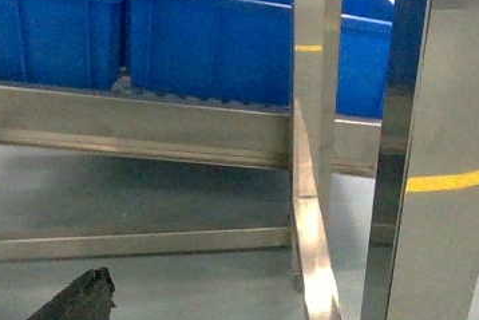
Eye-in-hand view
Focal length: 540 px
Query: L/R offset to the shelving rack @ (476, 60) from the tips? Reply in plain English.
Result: Taken left-right from the claw, the shelving rack @ (476, 60) is located 5.7 centimeters right.
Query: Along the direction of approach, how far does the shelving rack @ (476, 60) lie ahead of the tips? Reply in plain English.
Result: For the fingertips to be even with the shelving rack @ (476, 60), the arm must advance 9.5 centimeters.
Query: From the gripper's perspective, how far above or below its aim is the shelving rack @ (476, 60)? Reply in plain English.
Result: The tool-frame vertical offset from the gripper line to the shelving rack @ (476, 60) comes out to 1.1 centimeters up.
